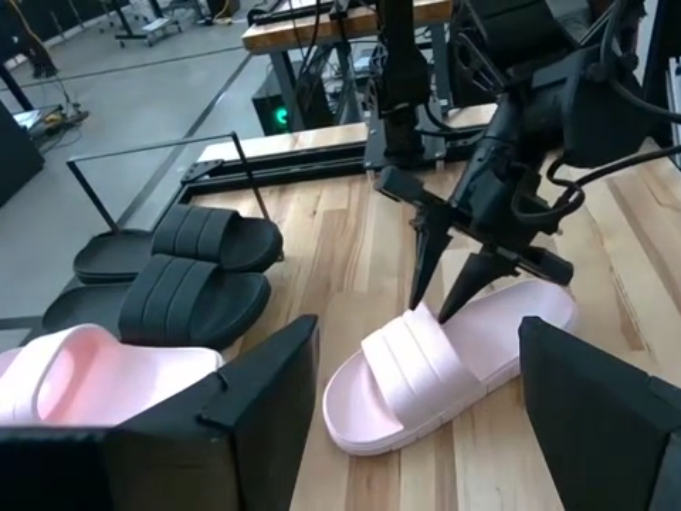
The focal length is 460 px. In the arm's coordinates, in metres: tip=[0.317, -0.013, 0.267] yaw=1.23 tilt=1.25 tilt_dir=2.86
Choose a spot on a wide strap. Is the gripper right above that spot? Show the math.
Wide strap: at (420, 374)
Spot straight below the gripper: below the picture
Error right in the picture ≈ -0.023 m
Error up in the picture ≈ 0.164 m
Picture right, in the arm's axes = (cos(yaw), sin(yaw)) = (cos(1.23), sin(1.23)) = (0.334, 0.942)
Picture up, in the arm's axes = (-sin(yaw), cos(yaw)) = (-0.942, 0.334)
Move = error right × picture right + error up × picture up = -0.023 × (0.334, 0.942) + 0.164 × (-0.942, 0.334) = (-0.162, 0.033) m
Target = tip + move = (0.317, -0.013) + (-0.162, 0.033) = (0.155, 0.020) m
Length of the move = √((-0.162)² + 0.033²) = 0.165 m
Lined up (within 0.02 m)? 0.165 ≥ 0.02, so no
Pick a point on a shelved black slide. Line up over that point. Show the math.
Shelved black slide: at (209, 234)
Spot straight below the gripper: below the picture
Error right in the picture ≈ -0.237 m
Error up in the picture ≈ 0.336 m
Picture right, in the arm's axes = (cos(yaw), sin(yaw)) = (cos(1.23), sin(1.23)) = (0.334, 0.942)
Picture up, in the arm's axes = (-sin(yaw), cos(yaw)) = (-0.942, 0.334)
Move = error right × picture right + error up × picture up = -0.237 × (0.334, 0.942) + 0.336 × (-0.942, 0.334) = (-0.396, -0.111) m
Target = tip + move = (0.317, -0.013) + (-0.396, -0.111) = (-0.079, -0.124) m
Length of the move = √((-0.396)² + (-0.111)²) = 0.411 m
Lined up before the move (within 0.02 m)? 0.411 ≥ 0.02, so no
